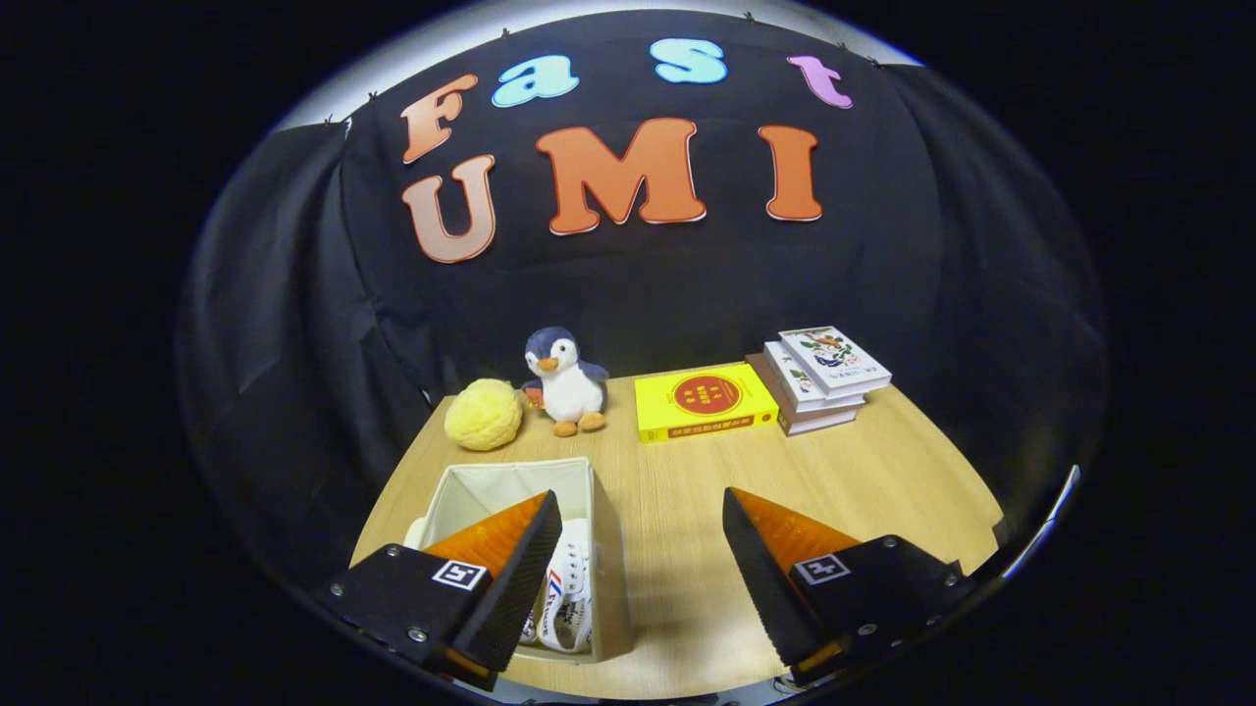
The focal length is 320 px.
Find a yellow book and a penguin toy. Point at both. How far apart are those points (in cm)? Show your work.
Yellow book: at (704, 402), depth ≈ 59.3 cm
Penguin toy: at (566, 381), depth ≈ 58.8 cm
Offset in the image plane ≈ 26.1 cm
Depth offset = 59.3 - 58.8 = 0.5 cm
Straight-line distance = sqrt(offset in the image plane^2 + depth offset^2) = sqrt(26.1^2 + 0.5^2) = 26.1 cm
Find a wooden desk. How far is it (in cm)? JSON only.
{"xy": [863, 481], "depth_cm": 39.2}
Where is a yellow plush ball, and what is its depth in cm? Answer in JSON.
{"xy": [484, 414], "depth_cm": 54.7}
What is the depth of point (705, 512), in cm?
41.4
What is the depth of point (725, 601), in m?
0.270
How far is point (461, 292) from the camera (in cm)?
76.4
